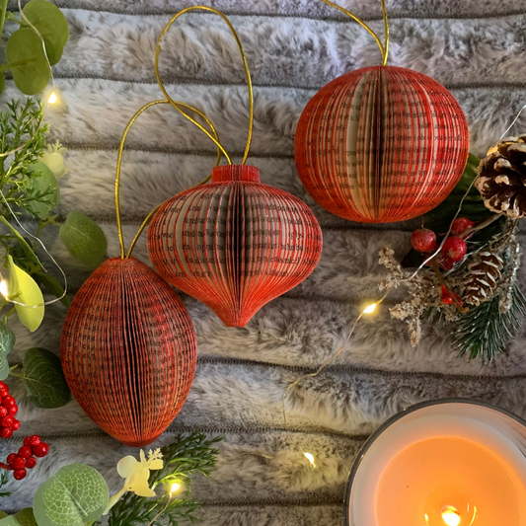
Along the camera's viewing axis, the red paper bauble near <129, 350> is 11 in out.
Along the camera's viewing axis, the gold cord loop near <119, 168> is 12 in out.
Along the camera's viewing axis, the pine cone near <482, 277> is 11 in out.
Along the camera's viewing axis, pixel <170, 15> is 12 in out.
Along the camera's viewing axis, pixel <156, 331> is 11 in out.
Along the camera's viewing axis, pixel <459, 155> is 11 in out.
